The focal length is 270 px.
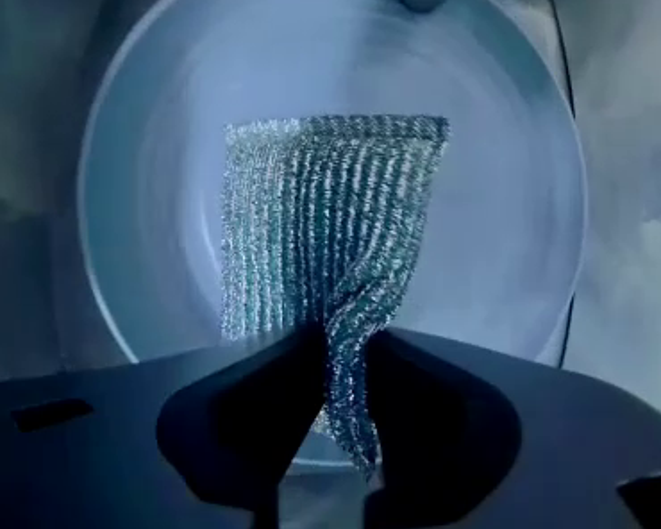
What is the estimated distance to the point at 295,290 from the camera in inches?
4.30

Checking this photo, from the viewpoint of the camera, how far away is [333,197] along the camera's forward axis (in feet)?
0.32

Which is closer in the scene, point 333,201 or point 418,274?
point 333,201

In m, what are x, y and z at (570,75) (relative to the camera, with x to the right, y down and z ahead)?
(0.190, -0.135, 0.129)

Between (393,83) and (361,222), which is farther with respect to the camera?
(393,83)

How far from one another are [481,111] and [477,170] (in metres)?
0.04

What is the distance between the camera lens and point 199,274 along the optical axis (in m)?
0.13

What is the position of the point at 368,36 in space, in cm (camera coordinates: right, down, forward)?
(1.9, -12.2, 11.1)

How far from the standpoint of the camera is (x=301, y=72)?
11.6 cm

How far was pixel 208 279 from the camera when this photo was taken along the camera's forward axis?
0.13 meters

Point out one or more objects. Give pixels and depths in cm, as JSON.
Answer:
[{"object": "plate", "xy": [502, 177], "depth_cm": 13.8}, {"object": "scrubber", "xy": [322, 215], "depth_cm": 9.9}]

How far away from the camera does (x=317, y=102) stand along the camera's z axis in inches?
4.73

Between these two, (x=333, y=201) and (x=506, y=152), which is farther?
(x=506, y=152)

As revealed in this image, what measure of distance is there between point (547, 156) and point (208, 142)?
203 millimetres

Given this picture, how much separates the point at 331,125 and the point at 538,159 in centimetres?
14.2

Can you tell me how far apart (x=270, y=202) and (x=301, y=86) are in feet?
0.22

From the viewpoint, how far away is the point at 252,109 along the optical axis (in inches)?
4.62

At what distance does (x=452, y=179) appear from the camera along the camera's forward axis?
136 mm
